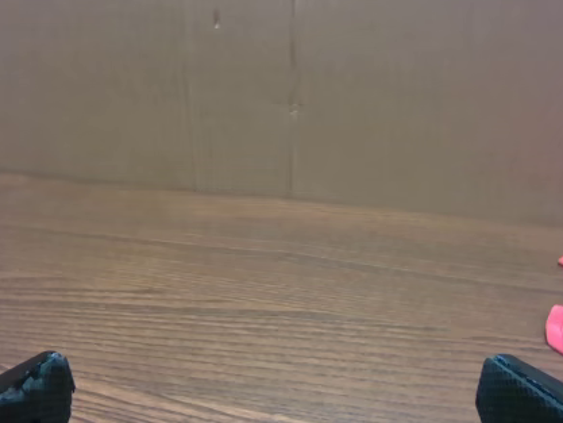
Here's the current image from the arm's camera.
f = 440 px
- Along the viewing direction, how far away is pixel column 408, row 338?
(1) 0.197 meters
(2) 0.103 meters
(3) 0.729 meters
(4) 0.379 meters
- (4)
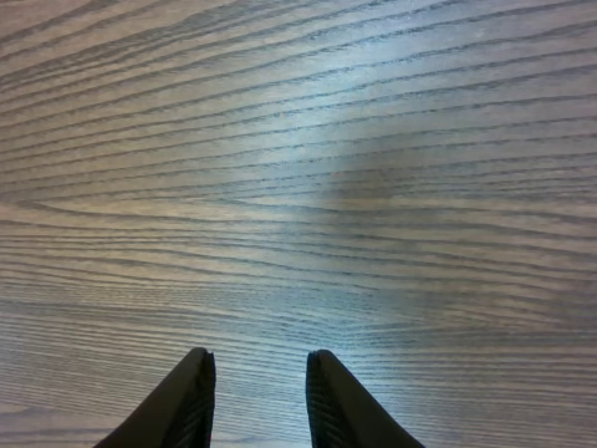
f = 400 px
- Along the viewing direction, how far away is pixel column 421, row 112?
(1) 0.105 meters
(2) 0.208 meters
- (2)
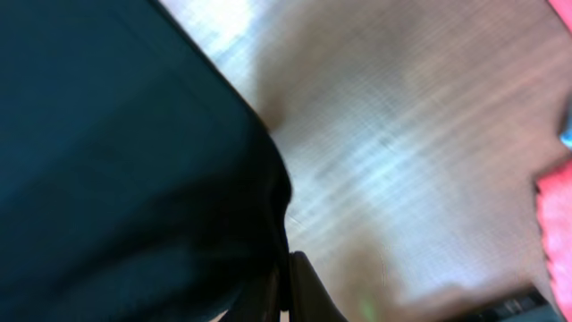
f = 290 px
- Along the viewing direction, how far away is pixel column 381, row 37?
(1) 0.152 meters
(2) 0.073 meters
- (1)
